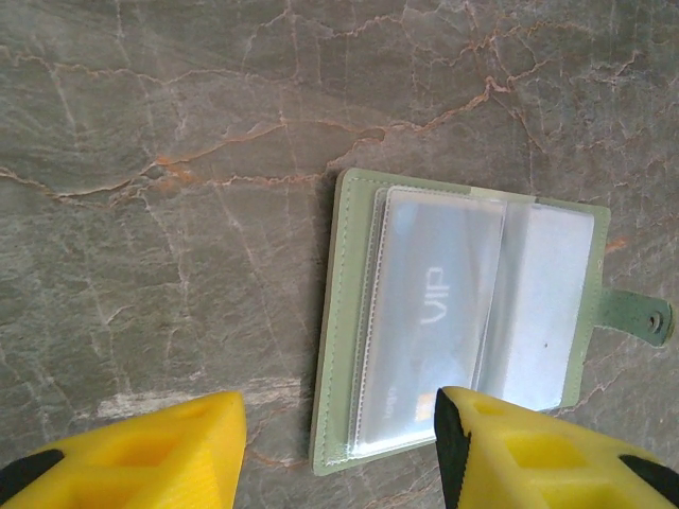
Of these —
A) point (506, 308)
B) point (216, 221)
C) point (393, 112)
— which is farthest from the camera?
point (506, 308)

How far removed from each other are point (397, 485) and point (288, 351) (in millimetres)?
83

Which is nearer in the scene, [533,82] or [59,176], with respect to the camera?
[59,176]

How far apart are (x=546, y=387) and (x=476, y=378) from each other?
0.053 m

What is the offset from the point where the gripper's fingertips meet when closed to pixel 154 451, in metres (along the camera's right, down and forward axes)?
(-0.033, 0.000, -0.021)

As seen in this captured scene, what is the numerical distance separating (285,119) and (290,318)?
0.062 m

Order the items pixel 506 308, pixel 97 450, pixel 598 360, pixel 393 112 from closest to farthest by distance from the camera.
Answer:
1. pixel 97 450
2. pixel 393 112
3. pixel 506 308
4. pixel 598 360

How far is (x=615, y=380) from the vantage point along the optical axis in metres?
0.249

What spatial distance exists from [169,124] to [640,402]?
1.045 ft

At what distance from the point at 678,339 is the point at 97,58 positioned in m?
0.361

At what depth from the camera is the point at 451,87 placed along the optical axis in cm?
15.3

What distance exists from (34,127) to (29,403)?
67 millimetres

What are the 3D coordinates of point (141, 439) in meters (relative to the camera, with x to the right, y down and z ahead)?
(-0.033, 0.032, 0.072)

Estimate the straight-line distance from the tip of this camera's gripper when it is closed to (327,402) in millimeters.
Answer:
48

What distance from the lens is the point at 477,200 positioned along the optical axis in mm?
155

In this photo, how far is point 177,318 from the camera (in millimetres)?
117

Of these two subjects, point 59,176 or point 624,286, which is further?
point 624,286

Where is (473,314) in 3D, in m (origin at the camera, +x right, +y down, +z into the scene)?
(0.054, 0.023, 0.162)

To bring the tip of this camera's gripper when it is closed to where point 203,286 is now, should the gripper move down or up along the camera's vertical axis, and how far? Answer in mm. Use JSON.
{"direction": "up", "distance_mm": 26}

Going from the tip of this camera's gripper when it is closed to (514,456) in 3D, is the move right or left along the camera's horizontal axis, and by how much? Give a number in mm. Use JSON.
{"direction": "right", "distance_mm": 27}

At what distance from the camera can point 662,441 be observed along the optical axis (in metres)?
0.296

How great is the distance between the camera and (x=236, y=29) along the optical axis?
113 mm

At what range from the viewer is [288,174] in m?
0.127

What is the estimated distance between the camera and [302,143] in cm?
12.8

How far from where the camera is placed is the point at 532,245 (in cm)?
17.0

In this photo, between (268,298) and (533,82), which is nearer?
(268,298)

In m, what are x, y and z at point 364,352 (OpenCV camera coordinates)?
(0.010, 0.033, 0.140)
